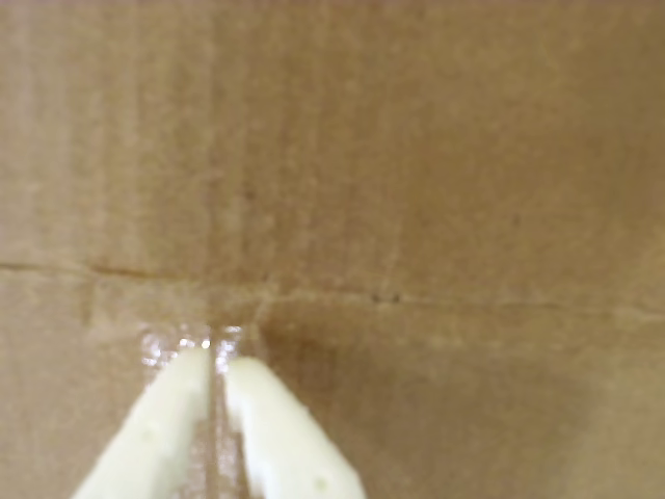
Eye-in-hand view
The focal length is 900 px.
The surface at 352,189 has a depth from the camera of 9 cm.
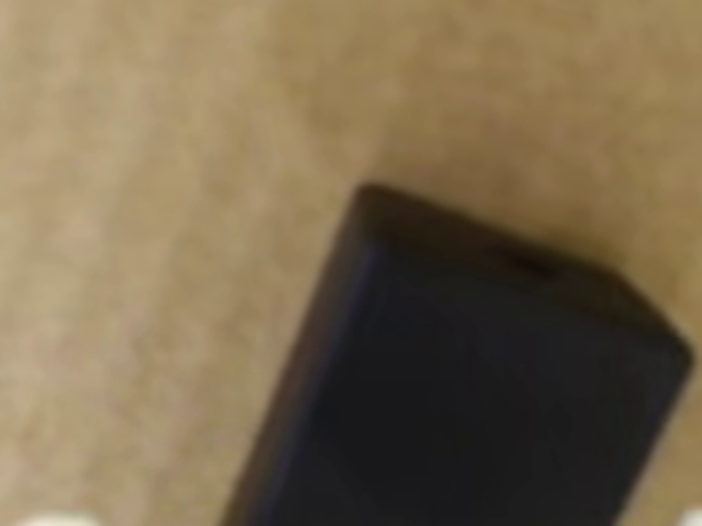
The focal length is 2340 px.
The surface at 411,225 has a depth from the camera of 12 cm.
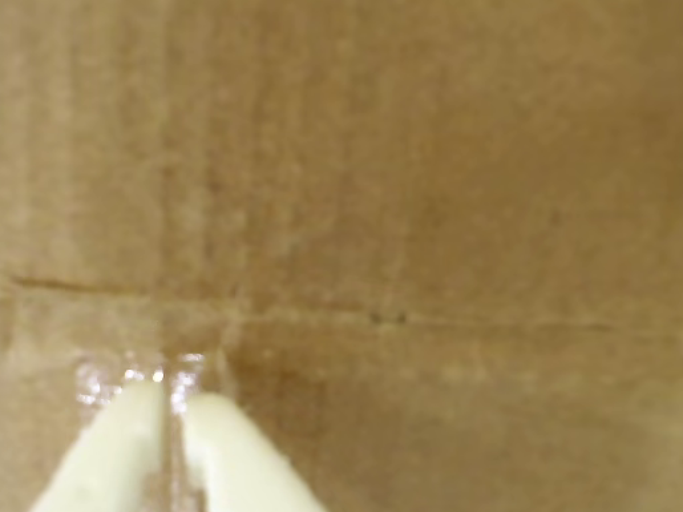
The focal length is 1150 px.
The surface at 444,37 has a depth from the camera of 9 cm.
